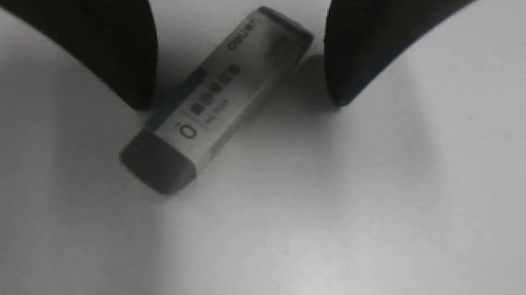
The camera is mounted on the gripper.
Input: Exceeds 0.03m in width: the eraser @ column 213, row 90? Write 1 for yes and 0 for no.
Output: 0
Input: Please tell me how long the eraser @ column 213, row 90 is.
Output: 0.058m.
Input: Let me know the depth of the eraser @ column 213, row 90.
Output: 0.112m.
